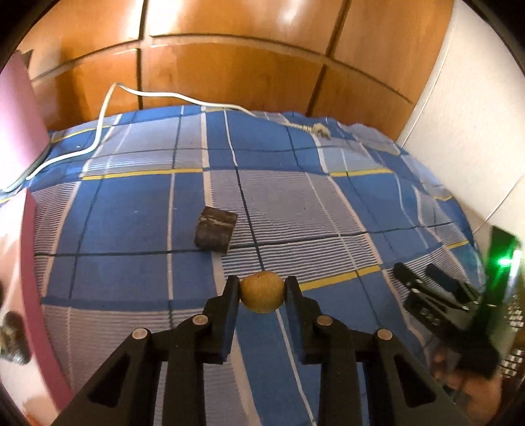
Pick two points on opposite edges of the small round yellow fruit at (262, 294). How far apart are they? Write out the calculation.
True size ≈ 2.5 cm
Endpoints: (262, 271), (262, 313)
Size in the image = 313 − 271 = 42 px
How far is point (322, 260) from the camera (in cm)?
18.8
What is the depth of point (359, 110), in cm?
44.5
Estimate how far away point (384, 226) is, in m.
0.245
